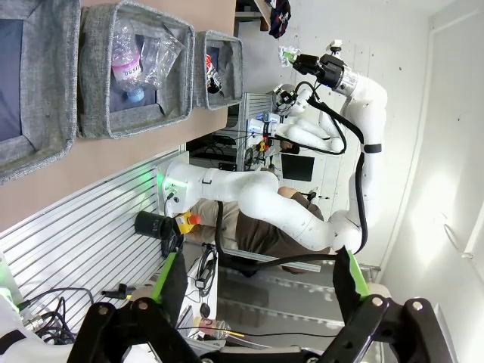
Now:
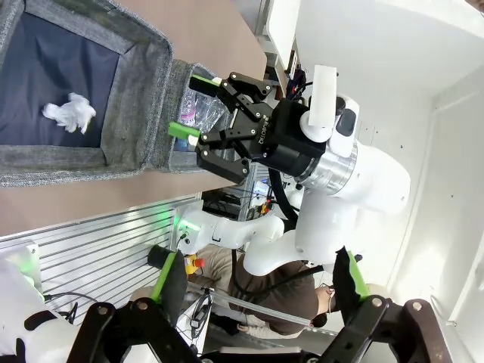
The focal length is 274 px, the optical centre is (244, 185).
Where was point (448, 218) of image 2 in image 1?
[457, 142]
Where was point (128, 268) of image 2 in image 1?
[114, 243]
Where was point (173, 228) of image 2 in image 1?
[158, 189]
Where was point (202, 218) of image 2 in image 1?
[187, 173]
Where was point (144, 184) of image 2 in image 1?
[95, 157]
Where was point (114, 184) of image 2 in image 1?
[55, 168]
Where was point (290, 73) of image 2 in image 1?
[271, 2]
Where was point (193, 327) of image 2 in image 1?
[199, 288]
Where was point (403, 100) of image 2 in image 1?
[397, 21]
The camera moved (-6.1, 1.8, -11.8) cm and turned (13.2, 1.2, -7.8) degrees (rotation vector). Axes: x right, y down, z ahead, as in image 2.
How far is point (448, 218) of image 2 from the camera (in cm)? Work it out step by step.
In image 1: (457, 142)
Lens distortion: too large to triangulate
Depth ≈ 225.3 cm
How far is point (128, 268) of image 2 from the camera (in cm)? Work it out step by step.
In image 1: (114, 243)
Lens distortion: too large to triangulate
Depth ≈ 79.8 cm
